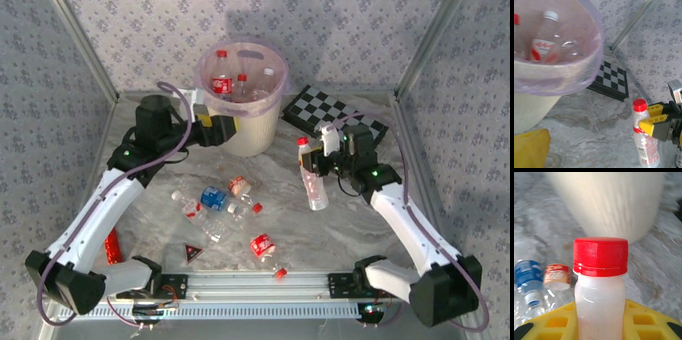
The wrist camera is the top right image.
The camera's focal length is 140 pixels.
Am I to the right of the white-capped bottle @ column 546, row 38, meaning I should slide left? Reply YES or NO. YES.
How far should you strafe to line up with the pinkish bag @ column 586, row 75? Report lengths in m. Left 0.041m.
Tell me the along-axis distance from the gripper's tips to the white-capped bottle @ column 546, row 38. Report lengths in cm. Approximately 24.8cm.
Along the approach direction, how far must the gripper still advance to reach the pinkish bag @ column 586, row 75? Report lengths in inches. Approximately 4.9in.
